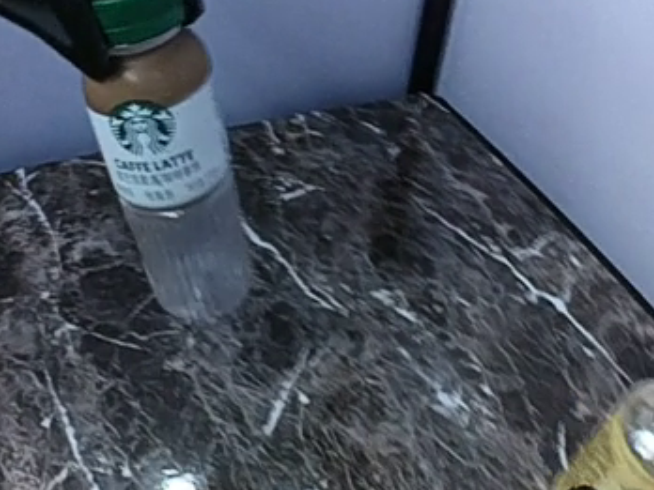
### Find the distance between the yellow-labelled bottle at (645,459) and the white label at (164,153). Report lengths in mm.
254

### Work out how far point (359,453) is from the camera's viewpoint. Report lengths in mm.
440

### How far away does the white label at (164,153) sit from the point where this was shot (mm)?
238

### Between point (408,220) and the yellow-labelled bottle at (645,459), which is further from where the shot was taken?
point (408,220)

